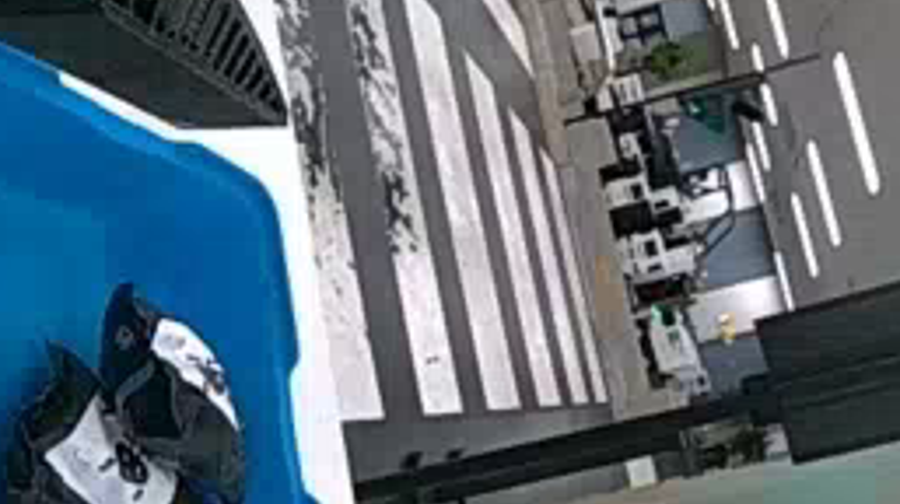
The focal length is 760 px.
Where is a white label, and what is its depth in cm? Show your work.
Pixel: (117, 481)
Edges: (90, 502), (137, 455)
Size in pixels = √((137 − 90)² + (502 − 455)²) = 66 px
Physical size ≈ 2.9 cm
Depth = focal length × physical size ÷ size in pixels = 760 × 2.9 ÷ 66 = 33.4 cm
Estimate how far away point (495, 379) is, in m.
3.668
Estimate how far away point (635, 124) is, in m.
7.994
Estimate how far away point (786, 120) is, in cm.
790.3
